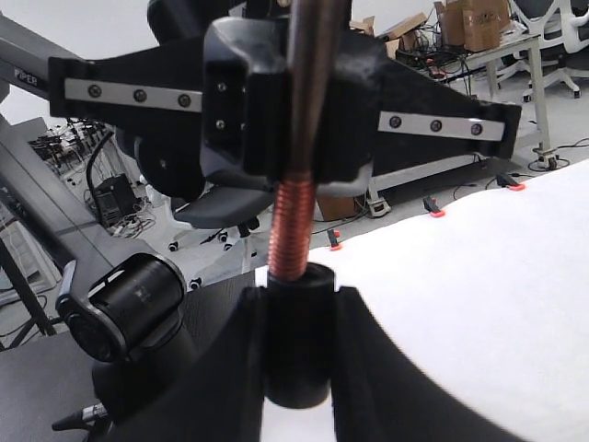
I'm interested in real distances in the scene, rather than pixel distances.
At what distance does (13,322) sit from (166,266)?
2.606 m

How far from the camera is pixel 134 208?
14.135 feet

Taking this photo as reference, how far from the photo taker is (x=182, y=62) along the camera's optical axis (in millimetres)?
160

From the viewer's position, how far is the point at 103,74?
0.536 feet

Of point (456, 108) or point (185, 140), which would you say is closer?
point (456, 108)

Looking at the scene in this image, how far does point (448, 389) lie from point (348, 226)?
223.2 cm

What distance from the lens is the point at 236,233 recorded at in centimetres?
272.9

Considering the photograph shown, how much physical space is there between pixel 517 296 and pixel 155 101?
1.478 ft

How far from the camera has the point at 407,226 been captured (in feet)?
2.328

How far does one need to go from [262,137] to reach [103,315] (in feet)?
1.197

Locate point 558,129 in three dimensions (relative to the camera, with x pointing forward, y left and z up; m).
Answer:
(3.065, -1.759, 0.481)

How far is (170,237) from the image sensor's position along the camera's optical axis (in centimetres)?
333.0

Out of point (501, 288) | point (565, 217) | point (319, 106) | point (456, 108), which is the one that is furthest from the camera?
point (565, 217)

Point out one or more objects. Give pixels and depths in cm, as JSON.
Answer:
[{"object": "black sleeve", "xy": [296, 335], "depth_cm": 10.6}]

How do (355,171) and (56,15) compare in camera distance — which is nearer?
(355,171)

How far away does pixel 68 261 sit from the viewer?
436 mm

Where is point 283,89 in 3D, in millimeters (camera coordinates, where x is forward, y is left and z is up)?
(88, 3, 22)

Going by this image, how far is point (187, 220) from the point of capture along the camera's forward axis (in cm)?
227.7
